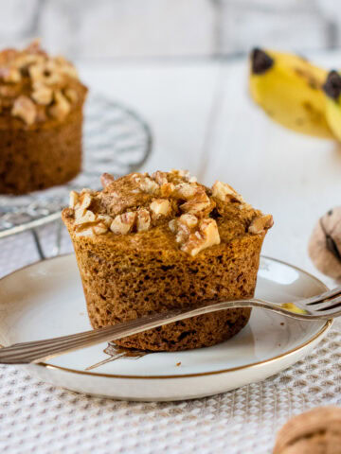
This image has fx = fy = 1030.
What's the depth of the ripe banana located at (290, 91) in this frame (mm)? A rough figure will do. Reply in plain English.
Answer:
I'd estimate 608 mm.
Estimate the real-world distance between the ripe banana located at (290, 91) and the muffin on plate located at (165, 255). Answer in mm. A rough figure will do. Reply in plain English.
Answer:
approx 287 mm
From where this photo was taken, how far away is the walnut piece located at (202, 237) (mm)? A rough figure will do. Reply in plain English.
Answer:
It's 344 mm away.
